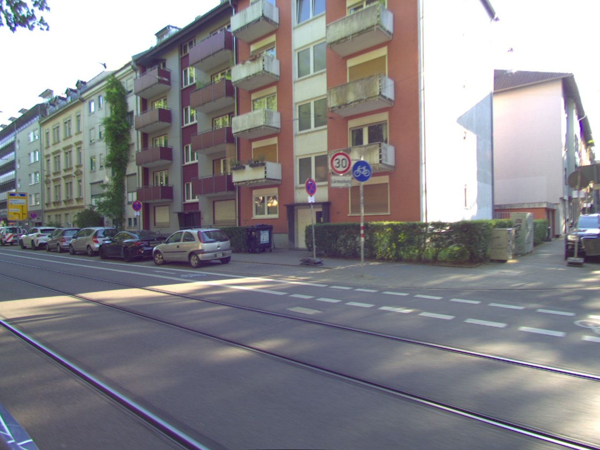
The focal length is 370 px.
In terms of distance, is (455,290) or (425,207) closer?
(455,290)

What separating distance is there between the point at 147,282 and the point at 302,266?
536cm

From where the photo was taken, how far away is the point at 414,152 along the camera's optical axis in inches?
610

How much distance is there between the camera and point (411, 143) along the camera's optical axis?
15.6m

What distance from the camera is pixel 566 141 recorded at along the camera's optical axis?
33232 mm

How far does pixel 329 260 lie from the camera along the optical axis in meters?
14.9

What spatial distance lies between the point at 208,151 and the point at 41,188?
35479 millimetres

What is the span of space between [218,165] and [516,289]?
65.6ft

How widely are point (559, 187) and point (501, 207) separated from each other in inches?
238

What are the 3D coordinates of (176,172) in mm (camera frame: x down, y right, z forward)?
(-3792, -9260, 27745)

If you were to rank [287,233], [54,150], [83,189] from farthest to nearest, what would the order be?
[54,150]
[83,189]
[287,233]

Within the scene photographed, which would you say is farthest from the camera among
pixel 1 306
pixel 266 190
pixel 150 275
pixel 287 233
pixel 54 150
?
pixel 54 150

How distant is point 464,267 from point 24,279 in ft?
45.9

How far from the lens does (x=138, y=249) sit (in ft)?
54.7

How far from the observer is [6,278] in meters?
12.2

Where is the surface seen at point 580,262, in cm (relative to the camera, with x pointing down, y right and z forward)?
(111, 859, 1169)

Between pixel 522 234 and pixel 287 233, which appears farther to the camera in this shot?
pixel 287 233

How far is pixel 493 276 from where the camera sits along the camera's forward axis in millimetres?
10290

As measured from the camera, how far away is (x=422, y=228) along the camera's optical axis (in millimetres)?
12604

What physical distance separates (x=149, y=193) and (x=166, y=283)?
19.6m

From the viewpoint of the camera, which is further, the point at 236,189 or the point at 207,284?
the point at 236,189

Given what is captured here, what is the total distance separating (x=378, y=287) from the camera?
9.24m

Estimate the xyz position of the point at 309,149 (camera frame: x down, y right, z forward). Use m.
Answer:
(-3.80, 0.46, 19.24)
